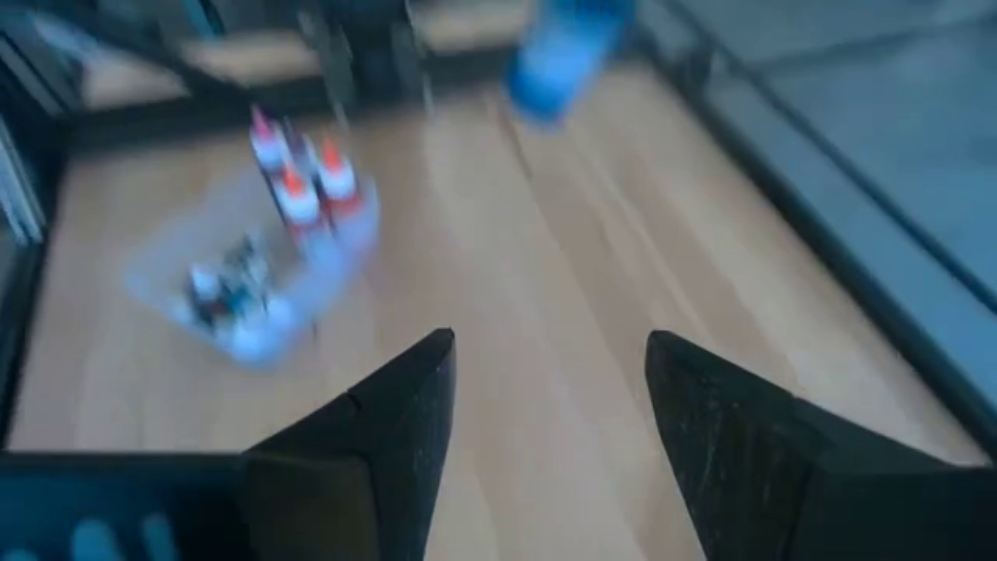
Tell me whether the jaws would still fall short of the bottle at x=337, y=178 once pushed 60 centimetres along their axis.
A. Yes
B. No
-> B. No
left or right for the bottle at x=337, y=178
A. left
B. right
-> A. left
